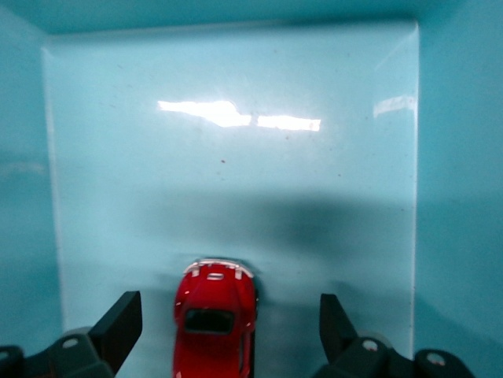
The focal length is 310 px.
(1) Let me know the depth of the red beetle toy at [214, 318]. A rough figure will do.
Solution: 6 inches
